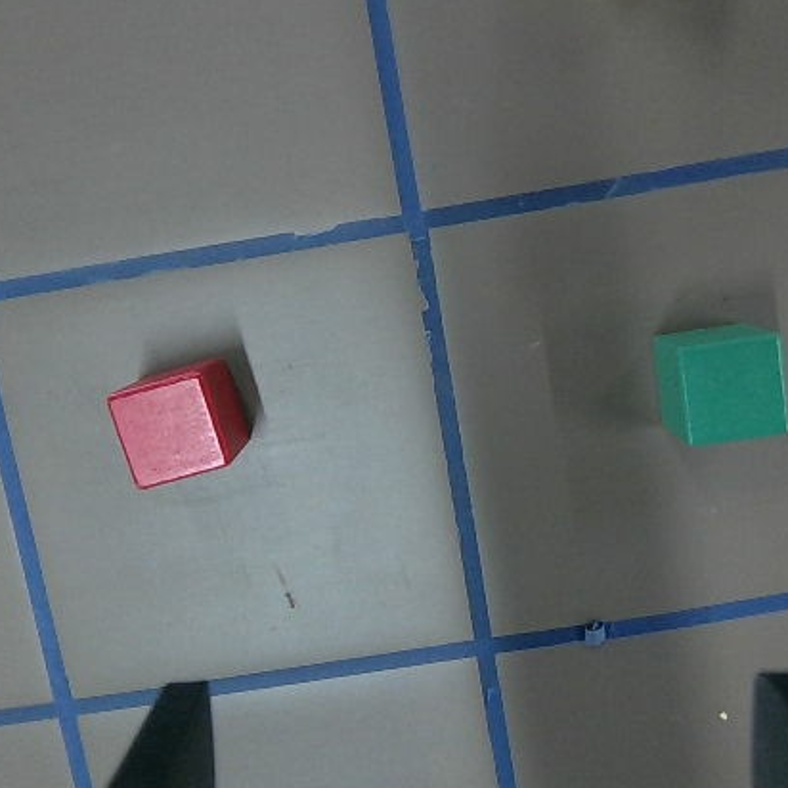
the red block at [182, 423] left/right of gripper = left
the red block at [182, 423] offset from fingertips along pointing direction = 268 mm
